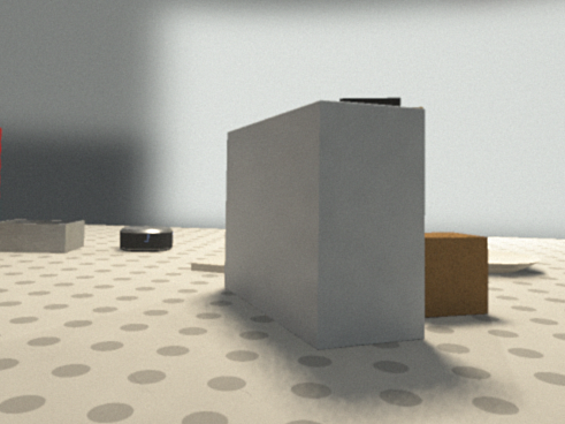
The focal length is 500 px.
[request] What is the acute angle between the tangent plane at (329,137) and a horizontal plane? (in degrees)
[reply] 90 deg
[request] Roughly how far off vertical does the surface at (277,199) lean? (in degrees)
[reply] 0 deg
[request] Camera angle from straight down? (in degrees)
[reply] 87 deg
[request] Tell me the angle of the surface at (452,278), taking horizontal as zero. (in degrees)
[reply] 90 deg
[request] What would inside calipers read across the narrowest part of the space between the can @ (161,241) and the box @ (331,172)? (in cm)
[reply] 29 centimetres
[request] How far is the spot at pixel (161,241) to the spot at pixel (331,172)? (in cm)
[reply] 51 centimetres
